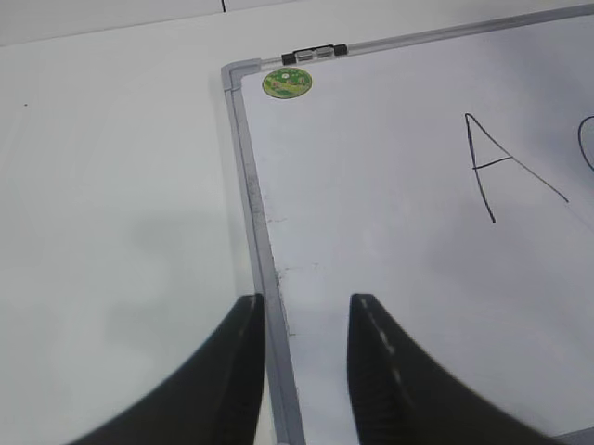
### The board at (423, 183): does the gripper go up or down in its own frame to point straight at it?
down

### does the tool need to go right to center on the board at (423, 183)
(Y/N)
Y

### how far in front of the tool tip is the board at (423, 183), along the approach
27.8 cm

